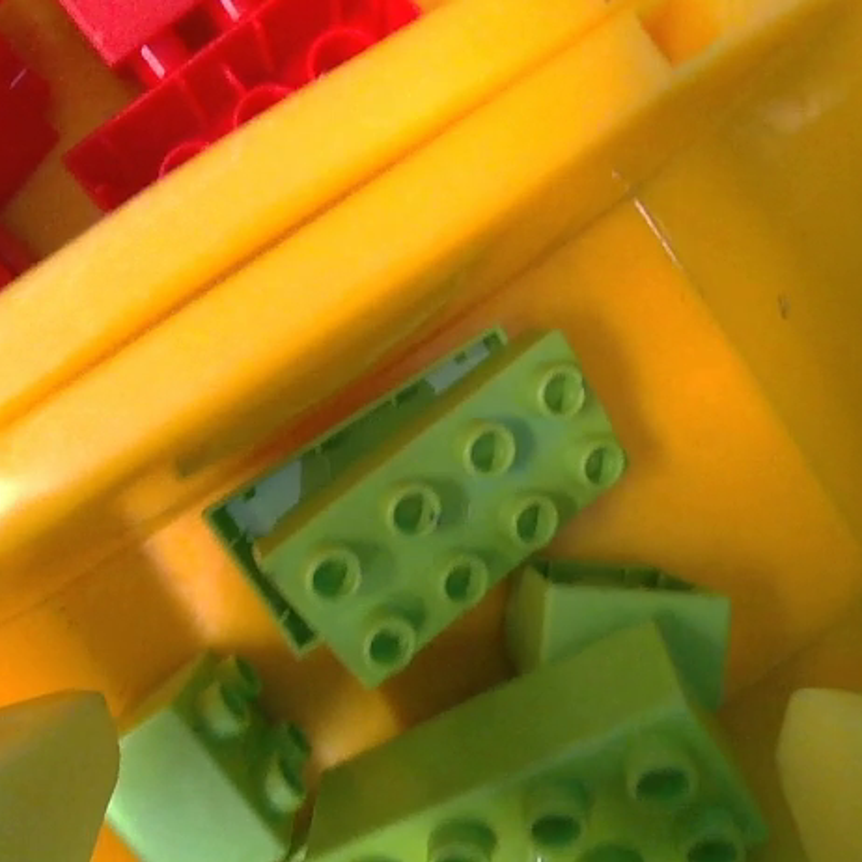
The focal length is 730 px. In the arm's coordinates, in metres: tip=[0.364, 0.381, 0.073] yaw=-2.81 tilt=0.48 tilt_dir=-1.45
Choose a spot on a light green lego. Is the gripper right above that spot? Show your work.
Light green lego: pixel (564, 605)
Going straight down, the gripper lands at: (417, 631)
Gap right in the image ≈ 0.022 m
Gap up in the image ≈ 0.009 m
Image right, in the arm's axes = (cos(yaw), sin(yaw)) = (cos(-2.81), sin(-2.81)) = (-0.946, -0.326)
Image up, in the arm's axes = (-sin(yaw), cos(yaw)) = (0.326, -0.946)
Move = gap right * image right + gap up * image up = 0.022 * (-0.946, -0.326) + 0.009 * (0.326, -0.946) = (-0.018, -0.016) m
Target = tip + move = (0.364, 0.381) + (-0.018, -0.016) = (0.346, 0.365) m
Length of the move = sqrt((-0.018)^2 + (-0.016)^2) = 0.024 m
Lined up (within 0.02 m)? 0.024 >= 0.02, so no
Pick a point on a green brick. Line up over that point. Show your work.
Green brick: pixel (219, 793)
Going straight down, the gripper lands at: (417, 631)
Gap right in the image ≈ -0.034 m
Gap up in the image ≈ -0.020 m
Image right, in the arm's axes = (cos(yaw), sin(yaw)) = (cos(-2.81), sin(-2.81)) = (-0.946, -0.326)
Image up, in the arm's axes = (-sin(yaw), cos(yaw)) = (0.326, -0.946)
Move = gap right * image right + gap up * image up = -0.034 * (-0.946, -0.326) + (-0.020) * (0.326, -0.946) = (0.026, 0.030) m
Target = tip + move = (0.364, 0.381) + (0.026, 0.030) = (0.390, 0.411) m
Length of the move = sqrt(0.026^2 + 0.030^2) = 0.040 m
Lined up before the move (within 0.02 m)? 0.040 >= 0.02, so no
